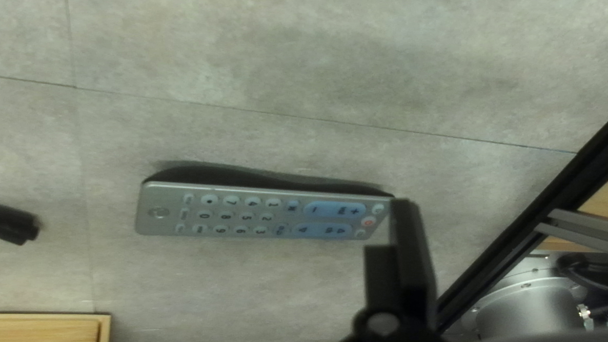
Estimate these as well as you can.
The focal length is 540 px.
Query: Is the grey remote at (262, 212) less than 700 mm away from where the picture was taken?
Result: yes
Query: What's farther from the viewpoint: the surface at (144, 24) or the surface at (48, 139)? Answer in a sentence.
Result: The surface at (48, 139) is deeper.
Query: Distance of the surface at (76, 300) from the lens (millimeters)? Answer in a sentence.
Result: The depth is 442 mm.
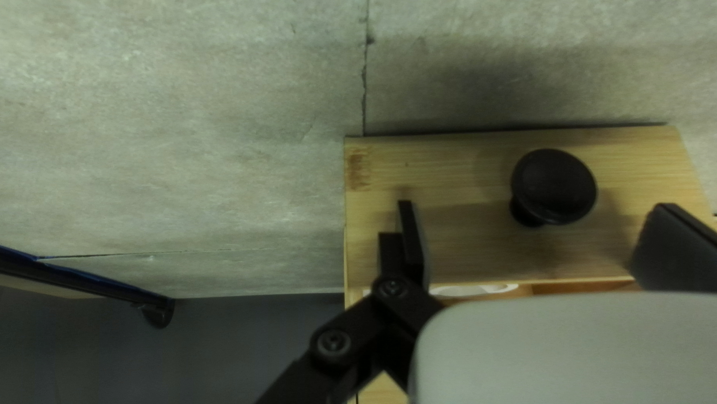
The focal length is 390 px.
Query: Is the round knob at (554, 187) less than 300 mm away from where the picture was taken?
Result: yes
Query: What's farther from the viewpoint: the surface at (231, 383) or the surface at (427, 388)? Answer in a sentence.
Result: The surface at (231, 383) is deeper.
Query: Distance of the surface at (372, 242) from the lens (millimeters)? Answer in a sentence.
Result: The depth is 163 mm.
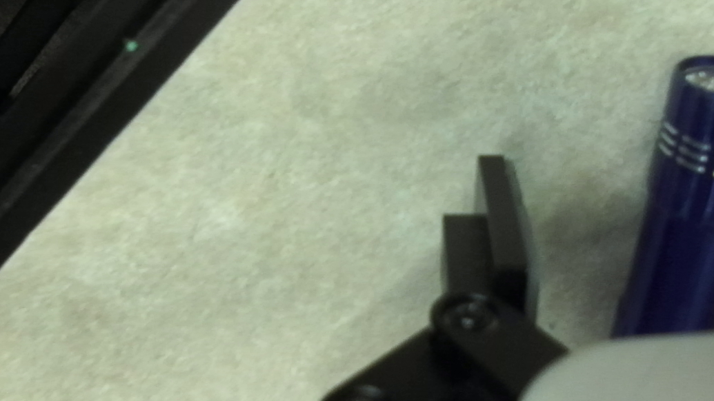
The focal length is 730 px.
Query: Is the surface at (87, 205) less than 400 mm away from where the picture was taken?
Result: yes
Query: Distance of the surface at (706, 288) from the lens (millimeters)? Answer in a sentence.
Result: The depth is 163 mm.
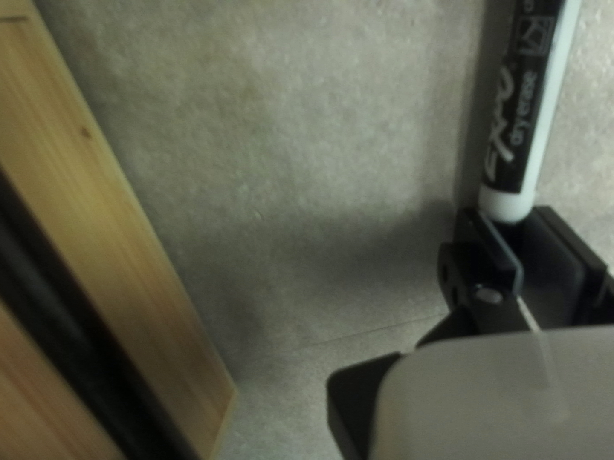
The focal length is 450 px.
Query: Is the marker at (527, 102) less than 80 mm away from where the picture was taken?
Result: no
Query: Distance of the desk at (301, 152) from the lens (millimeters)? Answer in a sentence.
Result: The depth is 160 mm.
